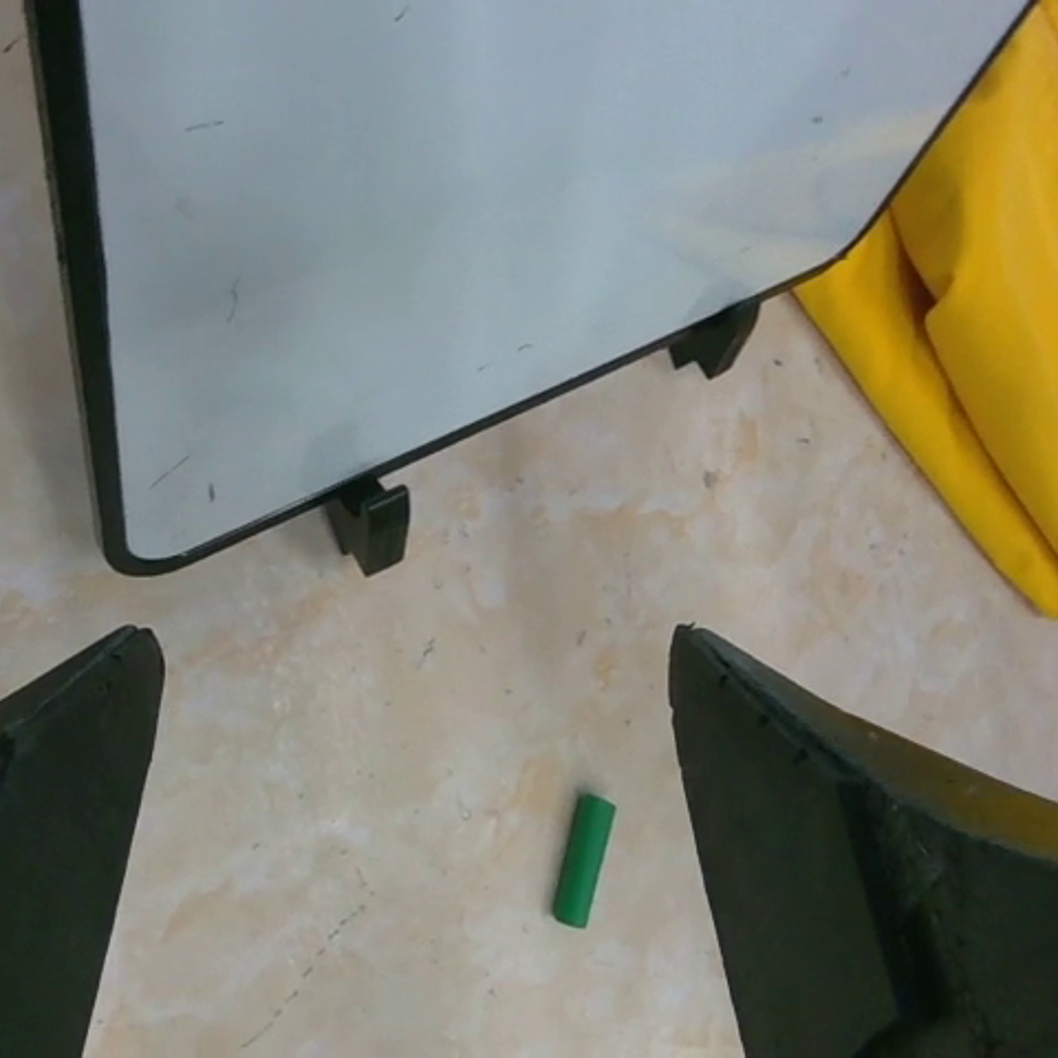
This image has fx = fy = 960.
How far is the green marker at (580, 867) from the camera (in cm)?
30.3
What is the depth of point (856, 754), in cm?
9.4
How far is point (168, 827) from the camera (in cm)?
25.2
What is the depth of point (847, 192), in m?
0.309
